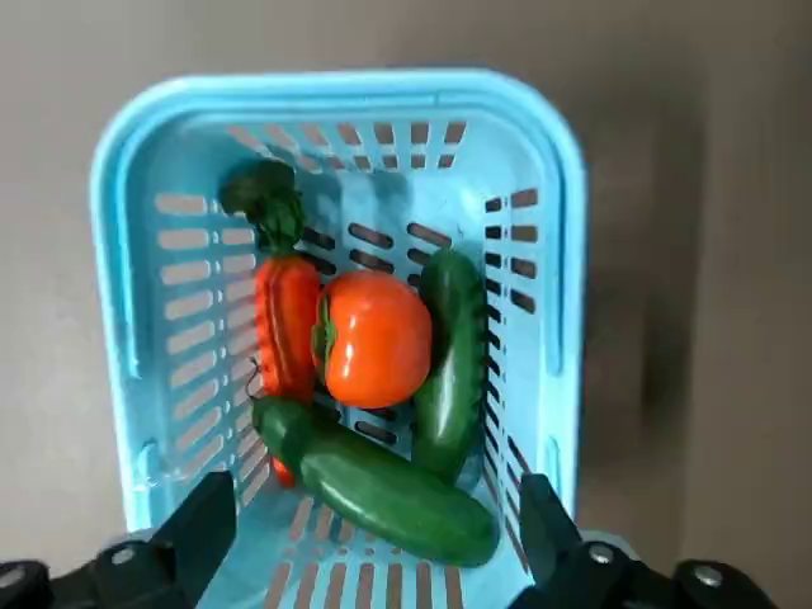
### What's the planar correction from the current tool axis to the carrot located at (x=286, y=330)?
left 2.8 inches, up 0.8 inches

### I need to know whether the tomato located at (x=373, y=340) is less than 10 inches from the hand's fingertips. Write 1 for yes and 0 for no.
1

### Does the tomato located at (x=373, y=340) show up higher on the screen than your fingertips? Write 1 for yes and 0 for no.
1

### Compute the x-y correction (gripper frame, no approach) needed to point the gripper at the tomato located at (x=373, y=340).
left 0.4 inches, up 0.9 inches

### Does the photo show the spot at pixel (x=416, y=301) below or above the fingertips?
above

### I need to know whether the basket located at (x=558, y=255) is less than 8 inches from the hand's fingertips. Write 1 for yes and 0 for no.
1

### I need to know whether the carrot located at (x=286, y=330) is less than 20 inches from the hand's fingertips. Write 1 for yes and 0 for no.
1

